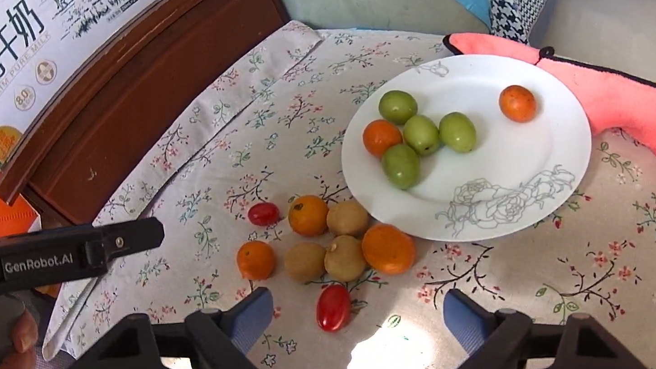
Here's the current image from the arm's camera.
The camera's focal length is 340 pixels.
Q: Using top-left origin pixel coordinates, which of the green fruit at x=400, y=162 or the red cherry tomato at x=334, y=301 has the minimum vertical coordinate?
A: the green fruit
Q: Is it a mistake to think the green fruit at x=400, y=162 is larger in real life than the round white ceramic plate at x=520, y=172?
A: yes
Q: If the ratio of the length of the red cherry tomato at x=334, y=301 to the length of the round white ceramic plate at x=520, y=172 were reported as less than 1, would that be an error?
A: no
